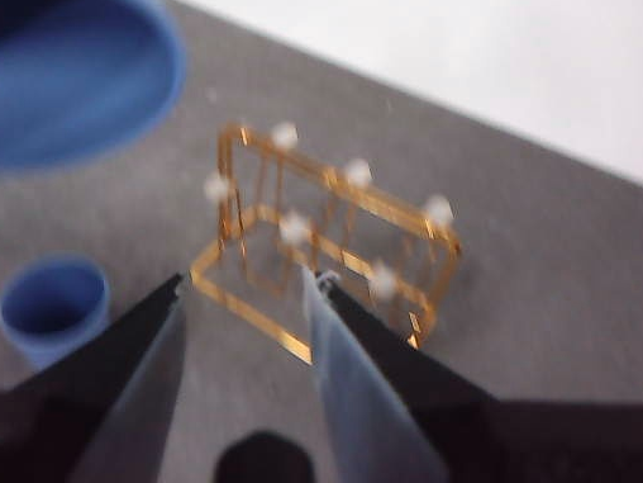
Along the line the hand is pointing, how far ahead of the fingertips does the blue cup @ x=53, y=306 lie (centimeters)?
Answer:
31.5 centimeters
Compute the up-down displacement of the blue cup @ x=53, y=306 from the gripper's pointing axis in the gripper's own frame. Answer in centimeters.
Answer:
21.7 centimeters down
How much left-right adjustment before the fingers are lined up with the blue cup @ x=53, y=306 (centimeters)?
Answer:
17.8 centimeters left
